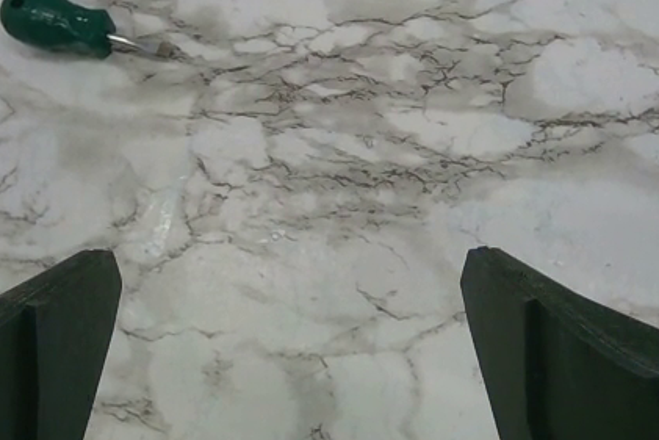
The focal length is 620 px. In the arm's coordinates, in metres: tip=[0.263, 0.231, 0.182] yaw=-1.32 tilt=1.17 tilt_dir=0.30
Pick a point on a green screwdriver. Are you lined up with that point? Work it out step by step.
Green screwdriver: pixel (39, 18)
Where the gripper would land if lowered straight down: (345, 321)
Gap right in the image ~ -0.160 m
Gap up in the image ~ 0.164 m
Image right, in the arm's axes = (cos(yaw), sin(yaw)) = (cos(-1.32), sin(-1.32)) = (0.248, -0.969)
Image up, in the arm's axes = (-sin(yaw), cos(yaw)) = (0.969, 0.248)
Move = gap right * image right + gap up * image up = -0.160 * (0.248, -0.969) + 0.164 * (0.969, 0.248) = (0.119, 0.196) m
Target = tip + move = (0.263, 0.231) + (0.119, 0.196) = (0.382, 0.427) m
Length of the move = sqrt(0.119**2 + 0.196**2) = 0.229 m
Lined up (within 0.02 m)? 0.229 >= 0.02, so no
